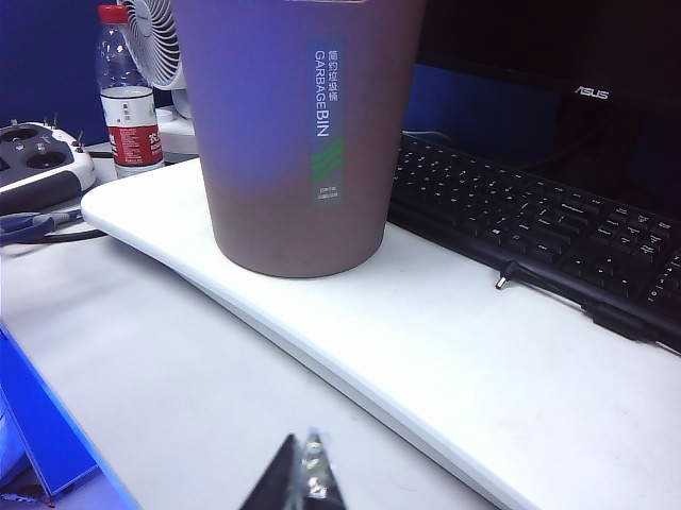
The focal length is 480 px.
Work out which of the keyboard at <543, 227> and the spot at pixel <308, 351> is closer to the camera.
the spot at pixel <308, 351>
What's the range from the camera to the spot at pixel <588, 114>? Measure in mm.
496 mm
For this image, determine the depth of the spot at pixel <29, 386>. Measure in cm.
37.9 cm
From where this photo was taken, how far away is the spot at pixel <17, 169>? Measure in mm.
598 mm
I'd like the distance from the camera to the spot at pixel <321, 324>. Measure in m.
0.374 m
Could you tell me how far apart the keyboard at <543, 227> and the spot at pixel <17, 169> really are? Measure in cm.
61.2 cm
